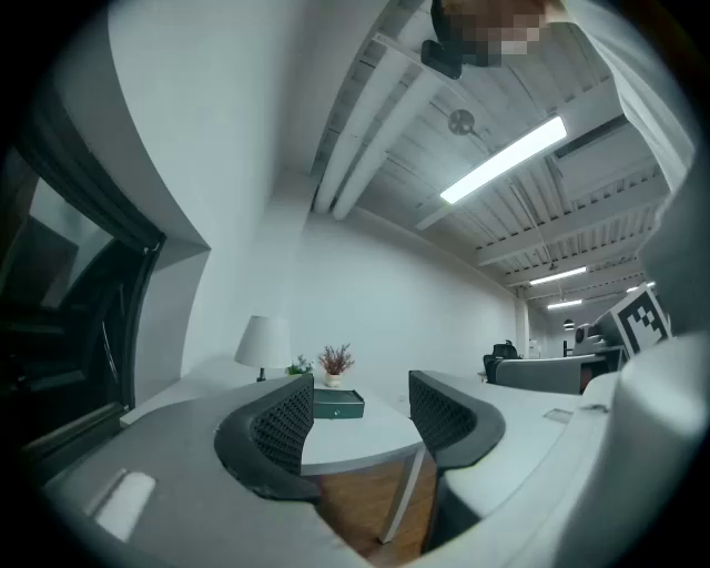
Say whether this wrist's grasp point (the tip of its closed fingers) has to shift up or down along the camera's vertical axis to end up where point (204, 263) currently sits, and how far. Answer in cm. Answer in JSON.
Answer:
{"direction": "up", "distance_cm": 15.1}

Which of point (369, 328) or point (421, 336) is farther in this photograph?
point (421, 336)

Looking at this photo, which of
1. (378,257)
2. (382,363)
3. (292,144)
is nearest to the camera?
(292,144)

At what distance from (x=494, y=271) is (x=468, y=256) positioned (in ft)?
3.407

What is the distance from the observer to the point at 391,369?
1769 millimetres

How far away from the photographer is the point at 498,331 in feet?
9.294

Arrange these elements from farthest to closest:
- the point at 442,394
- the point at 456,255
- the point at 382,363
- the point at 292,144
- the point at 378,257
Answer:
the point at 456,255, the point at 378,257, the point at 382,363, the point at 292,144, the point at 442,394

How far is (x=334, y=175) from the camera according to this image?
1280mm

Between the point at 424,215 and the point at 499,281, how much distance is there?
2672 millimetres

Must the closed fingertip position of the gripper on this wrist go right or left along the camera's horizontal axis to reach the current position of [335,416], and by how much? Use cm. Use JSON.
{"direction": "left", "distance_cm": 9.6}

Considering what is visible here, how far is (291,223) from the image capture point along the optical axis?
142.3 centimetres

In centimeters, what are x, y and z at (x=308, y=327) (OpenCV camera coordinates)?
(-46.2, 40.8, 151.9)

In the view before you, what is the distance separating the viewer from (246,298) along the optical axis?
45.47 inches

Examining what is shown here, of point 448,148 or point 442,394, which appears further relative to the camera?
point 448,148

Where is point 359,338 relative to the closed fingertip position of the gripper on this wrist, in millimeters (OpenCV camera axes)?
(14, 515, 1593)

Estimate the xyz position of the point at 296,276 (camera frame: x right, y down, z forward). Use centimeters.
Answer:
(-59.0, -7.8, 155.6)

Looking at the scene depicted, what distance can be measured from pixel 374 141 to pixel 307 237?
108.9 cm

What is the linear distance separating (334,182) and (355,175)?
0.696 feet

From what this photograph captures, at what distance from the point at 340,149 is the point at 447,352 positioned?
2.683 metres

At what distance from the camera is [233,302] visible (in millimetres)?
1107

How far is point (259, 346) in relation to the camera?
0.471m

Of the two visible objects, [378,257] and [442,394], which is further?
[378,257]

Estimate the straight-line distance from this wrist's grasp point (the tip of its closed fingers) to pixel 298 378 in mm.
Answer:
49

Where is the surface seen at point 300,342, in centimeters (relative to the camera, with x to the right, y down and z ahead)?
(-53.6, 53.4, 146.0)

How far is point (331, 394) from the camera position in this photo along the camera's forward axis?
0.656m

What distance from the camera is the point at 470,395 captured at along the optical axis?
0.063 m

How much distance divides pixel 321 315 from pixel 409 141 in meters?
1.940
